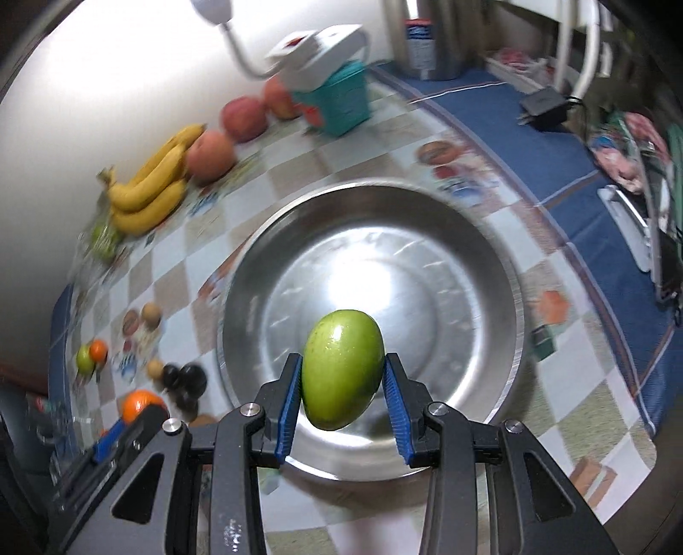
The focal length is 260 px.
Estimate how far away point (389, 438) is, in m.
0.166
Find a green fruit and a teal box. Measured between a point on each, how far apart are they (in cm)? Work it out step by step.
Green fruit: pixel (342, 369), depth ≈ 10.1 cm
Teal box: pixel (337, 105), depth ≈ 24.2 cm
Gap in the image plane ≈ 24.4 cm
Depth gap = 24.2 − 10.1 = 14.1 cm
Total distance = √(gap in the image plane² + depth gap²) = √(24.4² + 14.1²) = 28.2 cm
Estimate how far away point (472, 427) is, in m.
0.072
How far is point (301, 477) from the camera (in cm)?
17.0
